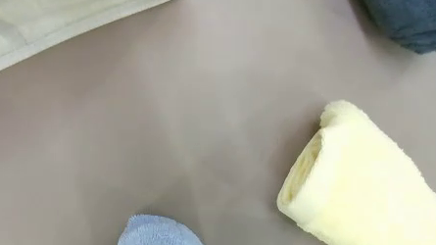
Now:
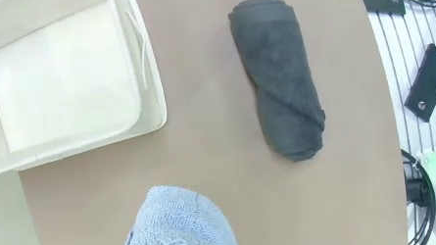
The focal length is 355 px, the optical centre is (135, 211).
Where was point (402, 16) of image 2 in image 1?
out of view
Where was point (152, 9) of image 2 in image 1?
out of view
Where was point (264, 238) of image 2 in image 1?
hidden
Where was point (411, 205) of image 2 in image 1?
out of view
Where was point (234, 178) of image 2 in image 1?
[315, 78]
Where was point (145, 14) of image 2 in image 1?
out of view
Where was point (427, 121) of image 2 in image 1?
out of view
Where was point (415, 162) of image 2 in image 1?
out of view
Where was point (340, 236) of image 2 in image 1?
out of view
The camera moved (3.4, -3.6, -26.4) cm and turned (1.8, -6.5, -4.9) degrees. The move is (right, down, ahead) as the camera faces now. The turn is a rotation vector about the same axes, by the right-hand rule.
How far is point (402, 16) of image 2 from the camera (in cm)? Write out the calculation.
Match in image 1: out of view, so can't triangulate
Estimated depth ≈ 45.7 cm
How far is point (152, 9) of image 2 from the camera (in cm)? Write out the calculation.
Match in image 1: out of view, so can't triangulate
Estimated depth ≈ 45.5 cm
